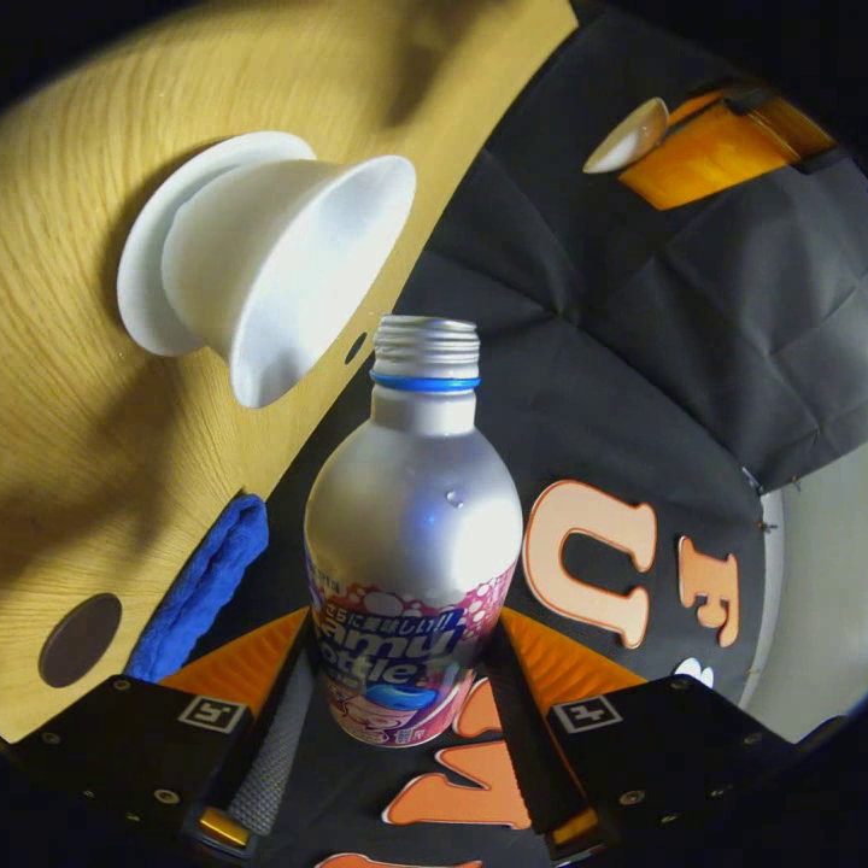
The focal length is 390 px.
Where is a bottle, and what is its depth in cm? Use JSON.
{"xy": [414, 516], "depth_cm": 8.7}
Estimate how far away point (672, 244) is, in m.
0.587
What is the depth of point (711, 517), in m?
0.727
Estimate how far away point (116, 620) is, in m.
0.188
